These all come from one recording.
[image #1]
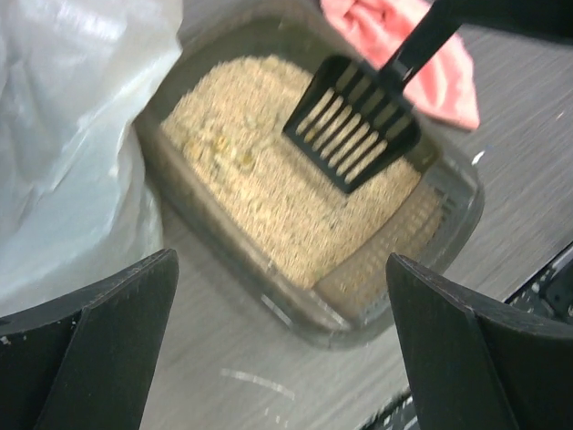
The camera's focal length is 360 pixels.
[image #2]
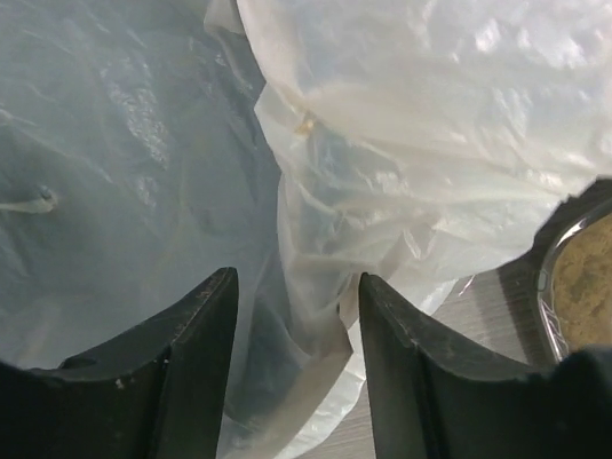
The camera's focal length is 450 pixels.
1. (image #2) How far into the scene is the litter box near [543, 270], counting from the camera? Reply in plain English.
Roughly 36.3 centimeters from the viewpoint.
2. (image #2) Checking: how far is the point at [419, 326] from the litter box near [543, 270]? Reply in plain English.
Straight line: 31.6 centimeters.
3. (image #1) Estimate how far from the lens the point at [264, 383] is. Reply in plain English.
Estimated at 36.1 centimeters.
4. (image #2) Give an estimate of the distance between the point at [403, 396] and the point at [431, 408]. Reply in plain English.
Roughly 1.8 centimeters in a straight line.
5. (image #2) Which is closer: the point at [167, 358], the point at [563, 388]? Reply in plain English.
The point at [563, 388] is in front.
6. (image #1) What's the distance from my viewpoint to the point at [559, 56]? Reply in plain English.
Maybe 53.2 centimeters.
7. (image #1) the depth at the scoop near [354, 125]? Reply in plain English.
It's roughly 31.8 centimeters from the lens.
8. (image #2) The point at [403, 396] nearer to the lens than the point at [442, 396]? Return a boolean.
False
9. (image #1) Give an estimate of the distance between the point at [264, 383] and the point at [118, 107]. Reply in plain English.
The distance is about 28.9 centimeters.
